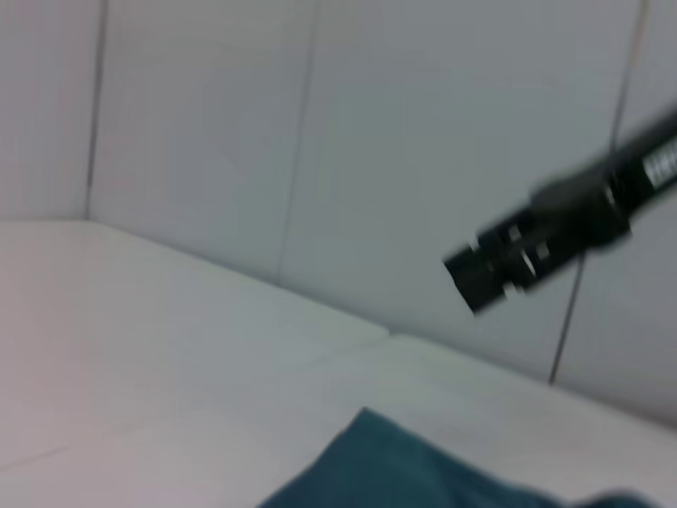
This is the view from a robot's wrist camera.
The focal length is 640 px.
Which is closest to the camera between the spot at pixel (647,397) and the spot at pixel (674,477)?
the spot at pixel (674,477)

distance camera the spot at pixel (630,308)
64.4 cm

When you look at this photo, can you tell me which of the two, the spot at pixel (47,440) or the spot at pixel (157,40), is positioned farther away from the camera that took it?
the spot at pixel (157,40)

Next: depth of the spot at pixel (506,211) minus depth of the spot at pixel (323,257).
-14.8 cm

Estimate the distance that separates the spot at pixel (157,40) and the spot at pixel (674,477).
85.6 cm

